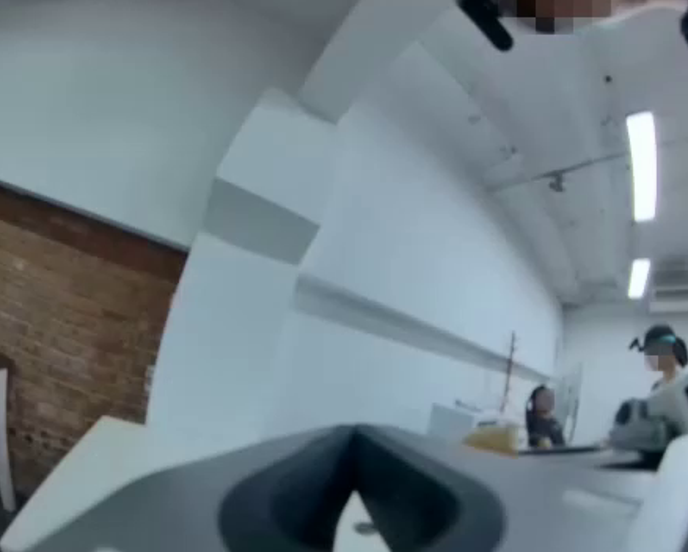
1. Estimate the depth separation of point (286, 375) relative to point (212, 327).
Point (286, 375) is farther by 26.1 cm.
2. Need to know the nearer one: point (520, 382) or point (473, 441).
Point (473, 441) is closer to the camera.
3. Work out how far point (357, 522) is from point (286, 375).
It comes to 69.9 cm.
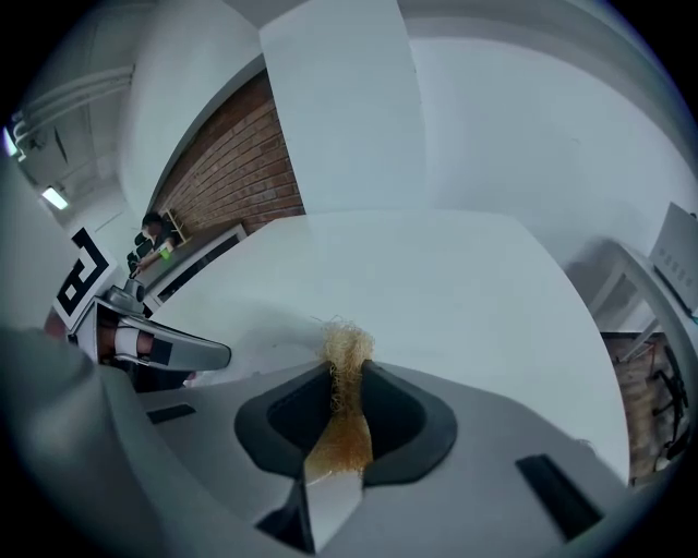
4. Need to know the nearer one: point (401, 336) or point (316, 313).
Point (401, 336) is closer to the camera.
5. Work out how far point (455, 198) is from point (236, 149).
It comes to 105.4 cm.
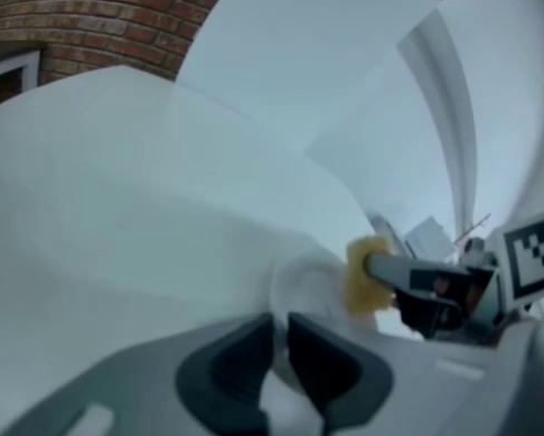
6. Need to know the nearer one: point (318, 127) or point (425, 196).
Point (318, 127) is closer to the camera.
7. Work out how far point (196, 109) is from point (185, 277).
It comes to 31.7 cm.
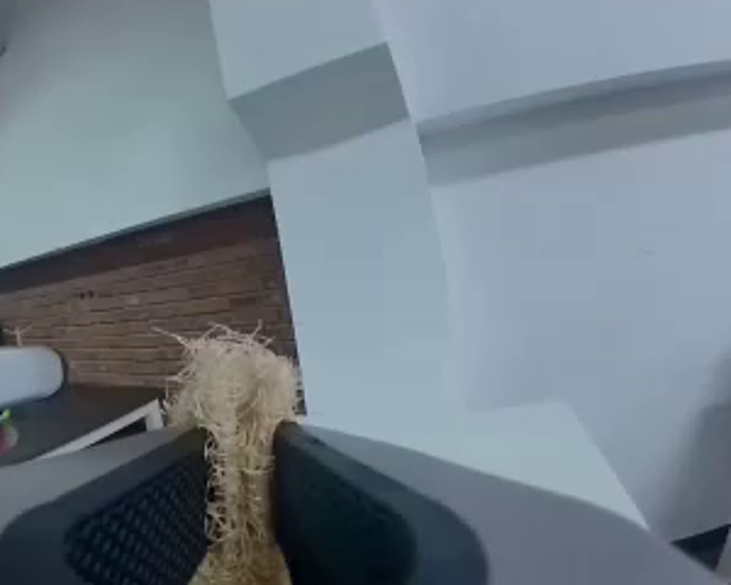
8. Need to know the nearer one: point (490, 281) or point (225, 283).
Point (490, 281) is closer to the camera.
9. Work out how far point (561, 198) is from point (490, 281).
It comes to 28.9 cm.
